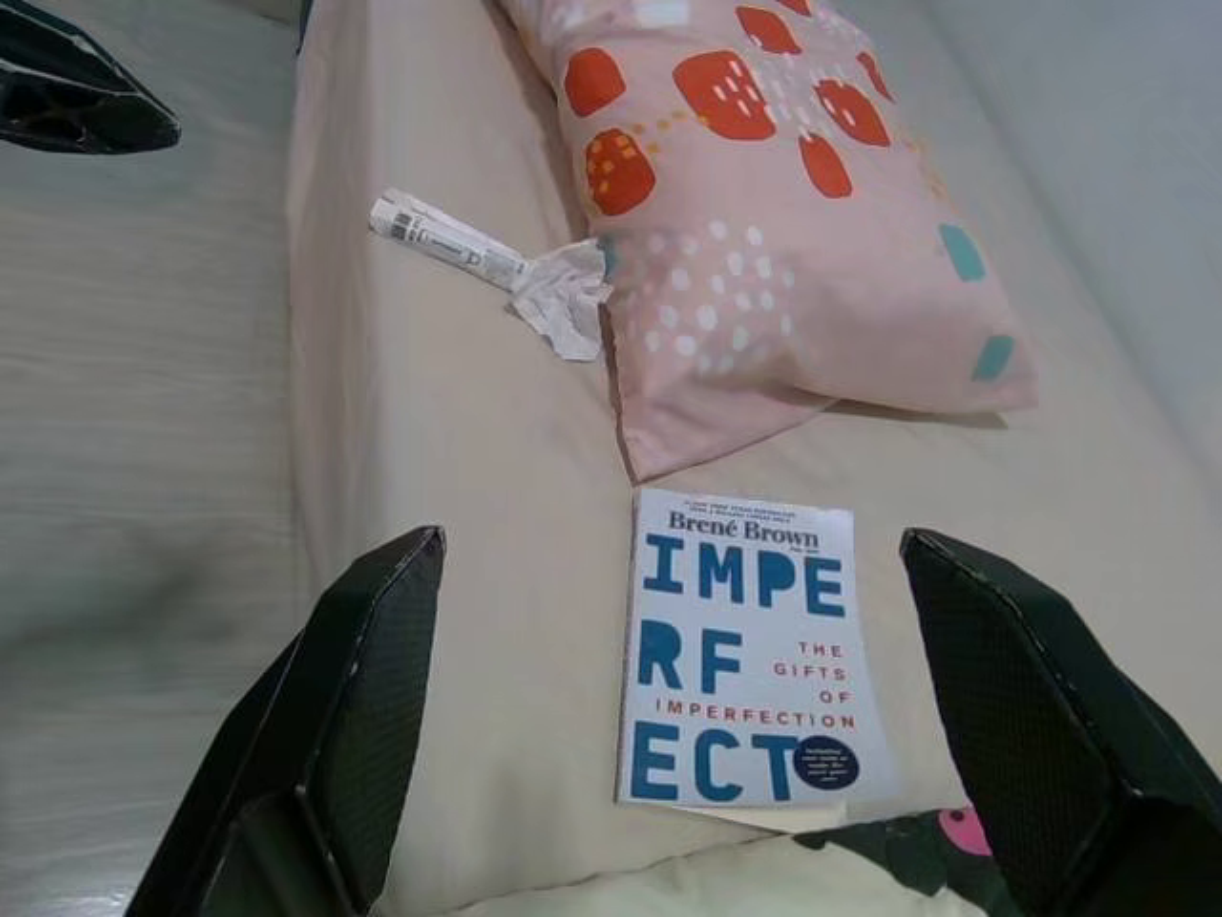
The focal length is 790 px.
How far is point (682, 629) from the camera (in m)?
0.486
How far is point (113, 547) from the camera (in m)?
0.819
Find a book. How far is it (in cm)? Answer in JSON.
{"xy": [736, 650], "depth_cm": 48.4}
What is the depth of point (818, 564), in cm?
52.7
